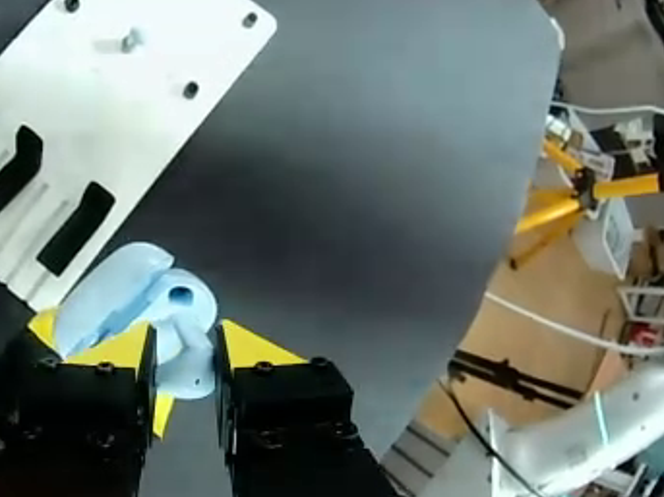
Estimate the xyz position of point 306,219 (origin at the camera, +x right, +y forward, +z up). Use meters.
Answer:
(-0.020, 0.324, 0.023)

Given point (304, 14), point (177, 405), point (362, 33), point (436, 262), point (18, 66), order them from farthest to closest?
point (436, 262) > point (362, 33) > point (304, 14) > point (177, 405) > point (18, 66)

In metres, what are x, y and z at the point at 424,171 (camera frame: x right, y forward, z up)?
(0.090, 0.378, 0.068)

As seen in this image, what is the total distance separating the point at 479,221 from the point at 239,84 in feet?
0.907

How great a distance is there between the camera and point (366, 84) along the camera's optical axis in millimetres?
346

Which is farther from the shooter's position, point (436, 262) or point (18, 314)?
point (436, 262)

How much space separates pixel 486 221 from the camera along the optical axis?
0.420 meters

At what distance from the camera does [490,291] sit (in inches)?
57.57

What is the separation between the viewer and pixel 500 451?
18.38 inches

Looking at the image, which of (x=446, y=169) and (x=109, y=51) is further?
(x=446, y=169)

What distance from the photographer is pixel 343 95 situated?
1.102ft

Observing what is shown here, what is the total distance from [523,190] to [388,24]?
24.6 centimetres

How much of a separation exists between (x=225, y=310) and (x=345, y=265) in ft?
0.343

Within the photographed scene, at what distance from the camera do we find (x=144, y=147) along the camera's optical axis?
0.260m

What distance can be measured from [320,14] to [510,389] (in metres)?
0.974

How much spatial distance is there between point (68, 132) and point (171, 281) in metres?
0.193

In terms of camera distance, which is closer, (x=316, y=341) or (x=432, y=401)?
(x=316, y=341)

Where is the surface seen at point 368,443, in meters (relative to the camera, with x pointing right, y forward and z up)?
(0.048, 0.372, -0.190)

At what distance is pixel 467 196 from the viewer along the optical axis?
1.328ft

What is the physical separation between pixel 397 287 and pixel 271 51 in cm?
23.0

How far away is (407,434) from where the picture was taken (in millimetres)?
617

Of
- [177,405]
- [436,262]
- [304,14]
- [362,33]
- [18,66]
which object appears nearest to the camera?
[18,66]

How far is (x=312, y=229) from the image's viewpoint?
32.7cm
